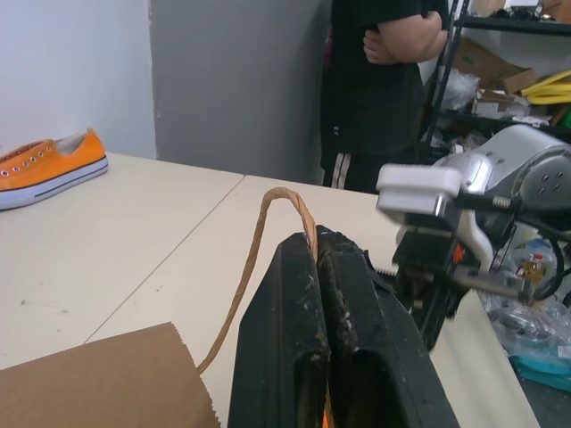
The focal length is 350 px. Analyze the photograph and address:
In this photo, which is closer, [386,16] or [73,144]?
[73,144]

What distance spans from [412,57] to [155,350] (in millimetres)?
953

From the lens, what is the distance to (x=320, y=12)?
0.920 m

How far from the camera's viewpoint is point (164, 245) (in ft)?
1.488

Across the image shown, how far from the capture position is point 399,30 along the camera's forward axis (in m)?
0.838

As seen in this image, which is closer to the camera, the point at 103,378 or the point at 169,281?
the point at 103,378

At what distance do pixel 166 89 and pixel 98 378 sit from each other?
0.920 meters

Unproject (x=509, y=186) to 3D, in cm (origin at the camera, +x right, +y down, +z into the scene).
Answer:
(16.0, -2.1, 25.0)

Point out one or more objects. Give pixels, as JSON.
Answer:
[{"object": "bag handle", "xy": [255, 242]}]

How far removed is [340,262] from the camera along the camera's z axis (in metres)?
0.074

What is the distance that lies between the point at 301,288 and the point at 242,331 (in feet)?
0.044

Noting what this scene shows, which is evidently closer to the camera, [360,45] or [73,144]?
[73,144]

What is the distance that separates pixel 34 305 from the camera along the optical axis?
33.7cm

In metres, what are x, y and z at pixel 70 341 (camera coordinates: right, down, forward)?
(-0.188, 0.110, 0.304)

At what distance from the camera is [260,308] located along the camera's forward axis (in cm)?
6.7

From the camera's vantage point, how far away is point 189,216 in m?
0.527

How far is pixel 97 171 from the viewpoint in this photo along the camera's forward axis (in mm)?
621
